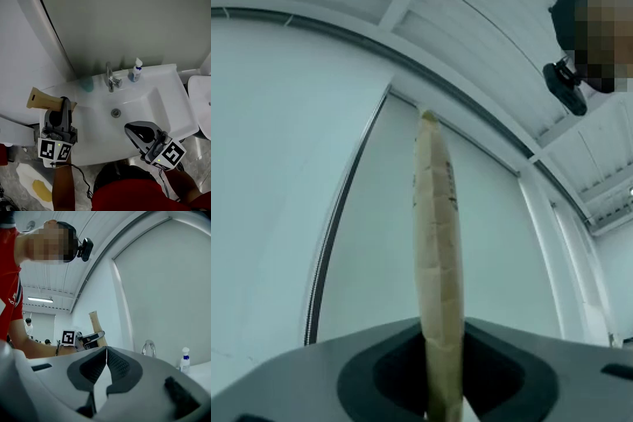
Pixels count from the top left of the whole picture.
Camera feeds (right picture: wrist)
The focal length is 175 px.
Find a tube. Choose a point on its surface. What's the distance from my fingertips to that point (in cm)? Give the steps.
Where the fingertips would meet: at (454, 310), depth ~ 11.0 cm
Tube: at (436, 281), depth ~ 8.0 cm
Forward = object depth - fingertip depth = 8.0 - 11.0 = -3.0 cm
Right of the fingertips ~ -1.1 cm
Down from the fingertips ~ -2.9 cm
Distance = sqrt(forward**2 + right**2 + down**2) = sqrt((-3.0)**2 + (-1.1)**2 + (-2.9)**2) = 4.3 cm
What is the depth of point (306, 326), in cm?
33.5
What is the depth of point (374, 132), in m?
0.788
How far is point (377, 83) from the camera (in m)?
0.725
